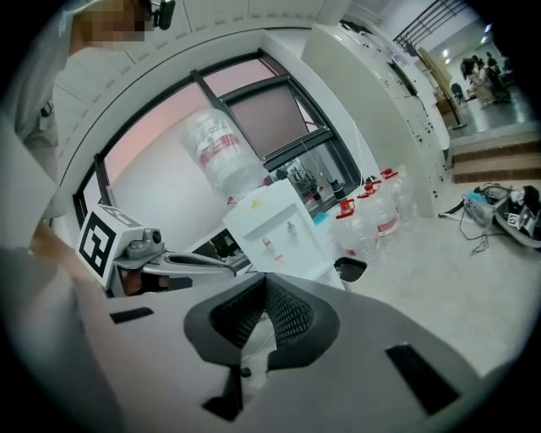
Query: Tell me how far into the scene the dispenser located at 275,224 sits, measured from the camera. A rough figure will do. Reply in plain English.
Result: From the viewpoint of this photo, the dispenser located at 275,224 is 50 centimetres away.
Query: The spot at 226,196 or the spot at 339,263: which one is nearer the camera? Reply in plain English.
Result: Looking at the spot at 226,196 and the spot at 339,263, the camera sits closer to the spot at 226,196.
Query: Where along the depth axis is the spot at 199,245, counting from the camera? A rough figure will do. Reply in plain English.
Result: From the viewpoint of this photo, the spot at 199,245 is 114 centimetres away.
Query: Next, the distance between the spot at 226,196 and the dispenser located at 275,224. A rough figure will do. Reply in plain English.
Result: The actual distance between the spot at 226,196 and the dispenser located at 275,224 is close to 24 centimetres.
Query: Camera-to-spot at 154,263 range? A rough figure will do. Reply in plain English.
Result: The z-distance from the camera to the spot at 154,263 is 10 centimetres.
Query: Tell me how far into the scene the spot at 176,121 sits, measured from the camera. A rough figure will do. Reply in plain English.
Result: The depth of the spot at 176,121 is 102 centimetres.
